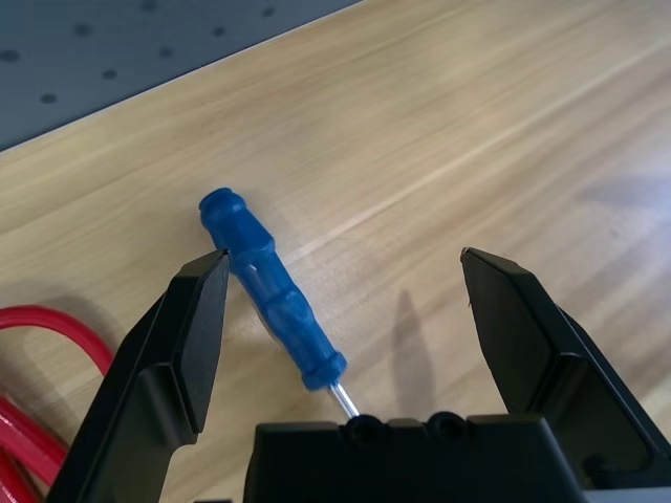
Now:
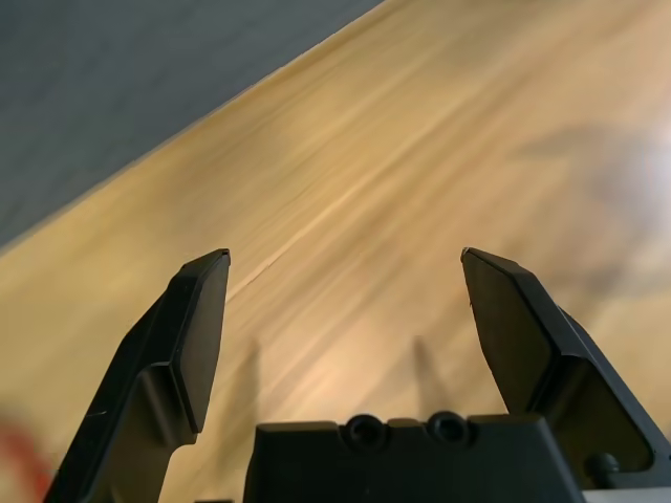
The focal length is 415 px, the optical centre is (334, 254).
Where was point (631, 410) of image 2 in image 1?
on the gripper
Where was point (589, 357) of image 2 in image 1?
on the gripper
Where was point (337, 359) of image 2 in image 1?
[442, 335]
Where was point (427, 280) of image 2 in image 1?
[550, 268]
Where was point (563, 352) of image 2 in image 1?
on the gripper
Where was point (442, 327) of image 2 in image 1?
hidden
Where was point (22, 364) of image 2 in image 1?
[96, 269]
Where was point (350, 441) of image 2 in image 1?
on the gripper
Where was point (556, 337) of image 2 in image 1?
on the gripper
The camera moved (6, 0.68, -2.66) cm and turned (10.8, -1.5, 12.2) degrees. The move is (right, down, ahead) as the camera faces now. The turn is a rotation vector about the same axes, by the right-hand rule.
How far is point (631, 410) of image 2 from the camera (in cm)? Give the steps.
Match in image 1: it moves with the camera, so can't triangulate
Estimated depth ≈ 7.1 cm
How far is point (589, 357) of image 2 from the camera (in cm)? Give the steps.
Match in image 1: it moves with the camera, so can't triangulate
Estimated depth ≈ 8.0 cm
